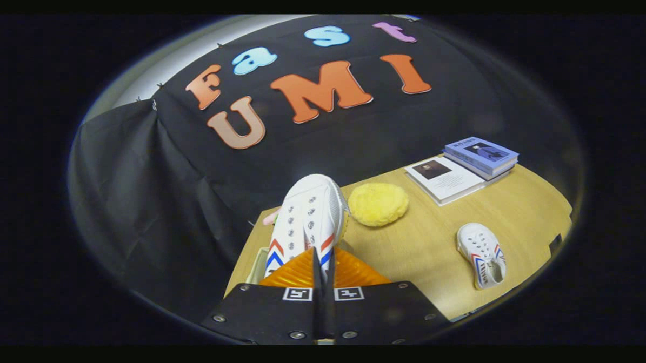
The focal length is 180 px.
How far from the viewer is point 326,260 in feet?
0.41

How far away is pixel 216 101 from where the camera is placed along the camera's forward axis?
2.259ft

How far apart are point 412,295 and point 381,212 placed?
1.190 feet

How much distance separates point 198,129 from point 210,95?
219mm

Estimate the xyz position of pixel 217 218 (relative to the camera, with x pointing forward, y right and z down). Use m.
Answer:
(0.814, -0.572, 0.224)

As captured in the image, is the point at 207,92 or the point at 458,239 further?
the point at 207,92

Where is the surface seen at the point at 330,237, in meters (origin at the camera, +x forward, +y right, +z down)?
(0.142, 0.006, 0.054)

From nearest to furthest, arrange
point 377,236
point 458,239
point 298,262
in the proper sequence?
point 298,262 → point 458,239 → point 377,236

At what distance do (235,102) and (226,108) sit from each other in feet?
0.20

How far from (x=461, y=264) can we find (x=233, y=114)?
104.0 centimetres

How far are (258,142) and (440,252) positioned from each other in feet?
2.80

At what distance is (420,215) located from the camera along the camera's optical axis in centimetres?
43.3

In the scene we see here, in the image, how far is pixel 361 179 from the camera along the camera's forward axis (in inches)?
33.96

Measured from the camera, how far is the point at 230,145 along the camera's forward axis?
0.80 meters

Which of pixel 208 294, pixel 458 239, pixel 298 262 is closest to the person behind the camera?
pixel 298 262

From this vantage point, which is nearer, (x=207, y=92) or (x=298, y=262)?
(x=298, y=262)

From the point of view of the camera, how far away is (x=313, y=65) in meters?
0.62

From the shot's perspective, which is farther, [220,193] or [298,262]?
[220,193]

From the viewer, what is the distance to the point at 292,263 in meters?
0.11

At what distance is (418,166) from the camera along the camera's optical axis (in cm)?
63.8

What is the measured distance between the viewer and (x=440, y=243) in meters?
0.32

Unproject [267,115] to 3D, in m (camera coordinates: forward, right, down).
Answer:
(0.734, -0.255, -0.347)

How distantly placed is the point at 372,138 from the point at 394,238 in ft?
1.76
